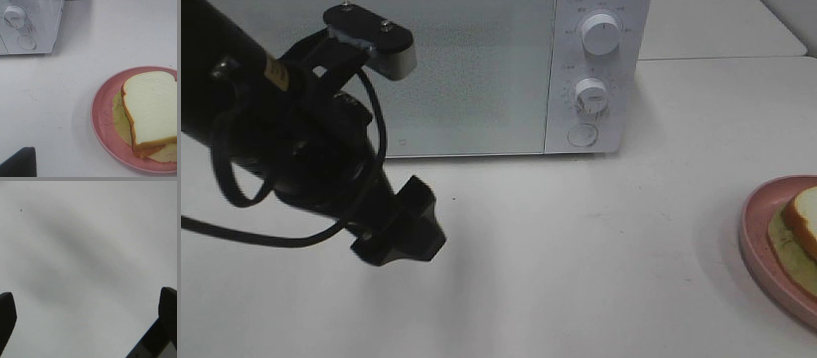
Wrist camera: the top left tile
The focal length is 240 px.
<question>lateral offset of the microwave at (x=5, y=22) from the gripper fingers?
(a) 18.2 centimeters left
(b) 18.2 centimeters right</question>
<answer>(a) 18.2 centimeters left</answer>
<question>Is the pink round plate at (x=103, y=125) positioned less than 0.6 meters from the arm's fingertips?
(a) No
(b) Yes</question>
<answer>(b) Yes</answer>
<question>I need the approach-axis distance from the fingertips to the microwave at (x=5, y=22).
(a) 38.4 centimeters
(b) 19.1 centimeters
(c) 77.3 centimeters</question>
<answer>(a) 38.4 centimeters</answer>
